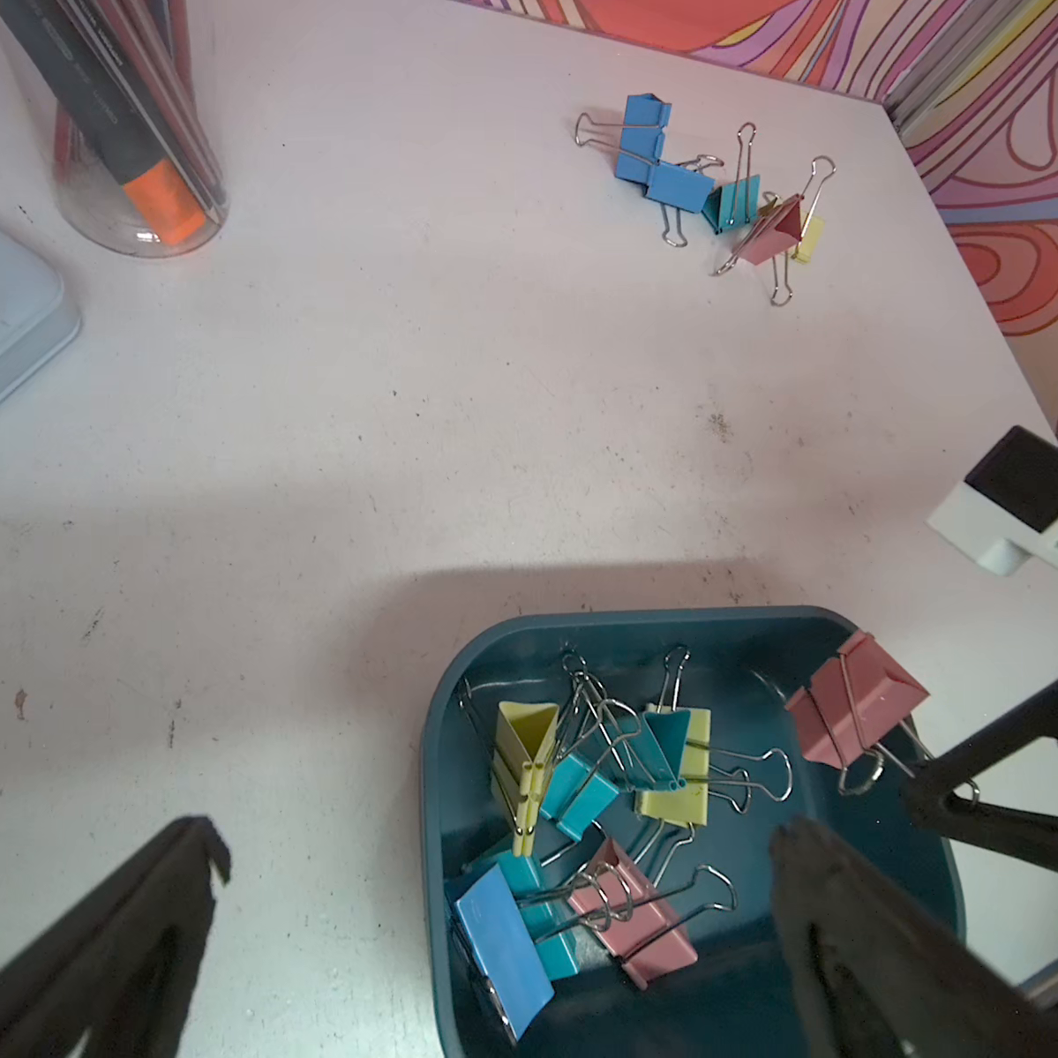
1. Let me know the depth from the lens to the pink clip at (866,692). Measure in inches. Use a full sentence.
Relative to the camera, the pink clip at (866,692) sits at a depth of 10.3 in.
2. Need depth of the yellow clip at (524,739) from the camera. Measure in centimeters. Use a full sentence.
Along the camera's viewing axis, the yellow clip at (524,739) is 24.3 cm out.
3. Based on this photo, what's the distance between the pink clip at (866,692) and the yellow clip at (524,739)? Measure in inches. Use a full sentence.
The pink clip at (866,692) and the yellow clip at (524,739) are 6.1 in apart.
